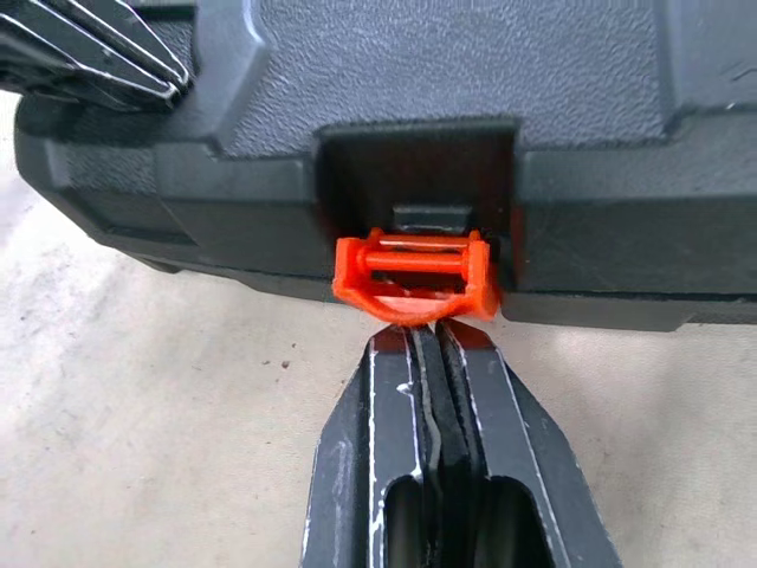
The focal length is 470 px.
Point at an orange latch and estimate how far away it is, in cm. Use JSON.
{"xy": [380, 265], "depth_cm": 8.8}
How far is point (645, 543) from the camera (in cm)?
9.3
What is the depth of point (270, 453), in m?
0.13
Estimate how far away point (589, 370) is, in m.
0.11
